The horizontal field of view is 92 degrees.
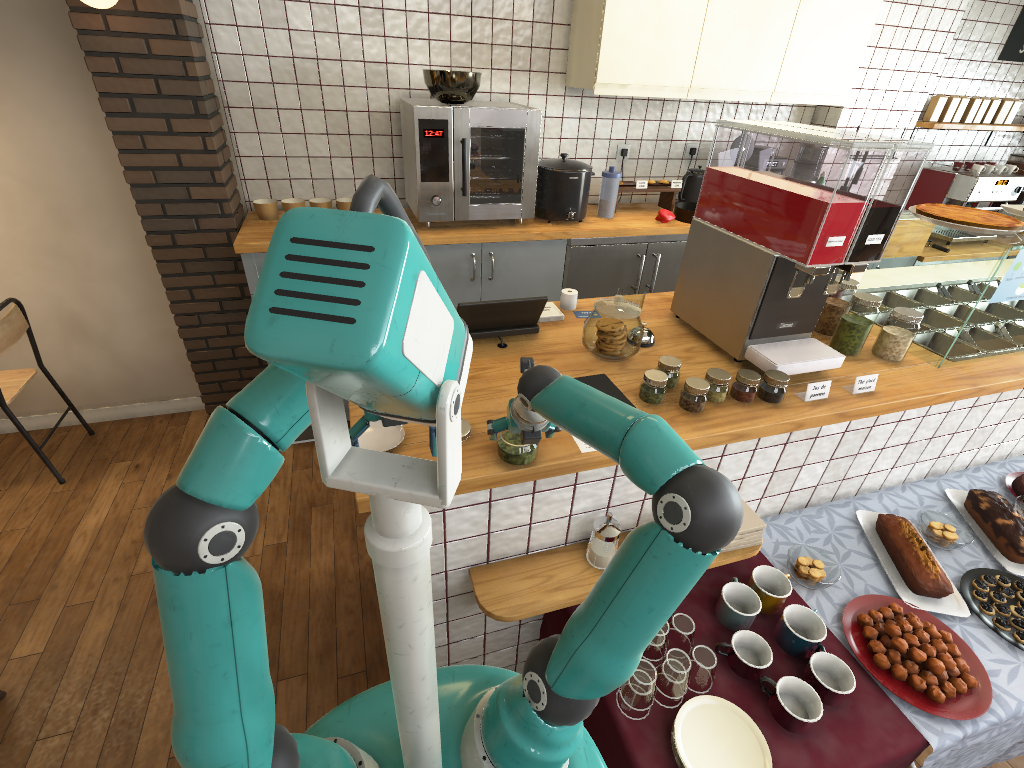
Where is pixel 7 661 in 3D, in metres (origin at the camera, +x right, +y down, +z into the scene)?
(-1.748, 0.961, 1.723)

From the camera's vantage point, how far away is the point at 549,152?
2.81 m

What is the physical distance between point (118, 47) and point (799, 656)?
2.91 m

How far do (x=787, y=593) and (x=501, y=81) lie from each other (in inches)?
100.64

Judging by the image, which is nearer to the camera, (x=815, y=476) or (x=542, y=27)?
(x=815, y=476)

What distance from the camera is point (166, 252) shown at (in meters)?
2.25

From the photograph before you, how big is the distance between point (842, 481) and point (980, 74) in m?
3.76

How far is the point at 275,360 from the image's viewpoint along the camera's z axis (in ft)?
0.84

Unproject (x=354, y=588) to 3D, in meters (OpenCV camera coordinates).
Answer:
(-0.642, 0.833, 2.026)

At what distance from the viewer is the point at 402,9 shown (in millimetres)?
2267

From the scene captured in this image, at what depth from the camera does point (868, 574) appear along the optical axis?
1.34 m

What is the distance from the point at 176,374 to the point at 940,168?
5261 mm

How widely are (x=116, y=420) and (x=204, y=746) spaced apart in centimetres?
307.0

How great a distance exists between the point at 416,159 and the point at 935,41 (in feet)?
10.50

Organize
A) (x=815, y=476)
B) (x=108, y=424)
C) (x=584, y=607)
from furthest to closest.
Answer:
1. (x=108, y=424)
2. (x=815, y=476)
3. (x=584, y=607)

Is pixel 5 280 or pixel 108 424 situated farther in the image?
pixel 108 424

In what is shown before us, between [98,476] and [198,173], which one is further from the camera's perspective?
[98,476]

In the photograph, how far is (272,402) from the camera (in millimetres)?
476

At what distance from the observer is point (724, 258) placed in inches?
55.33

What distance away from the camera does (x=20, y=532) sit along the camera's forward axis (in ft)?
7.12

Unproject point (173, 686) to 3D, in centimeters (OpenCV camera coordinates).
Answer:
(-32.9, 29.4, 48.4)

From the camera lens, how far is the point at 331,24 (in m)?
2.22

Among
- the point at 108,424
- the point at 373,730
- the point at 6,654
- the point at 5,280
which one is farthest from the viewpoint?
the point at 108,424
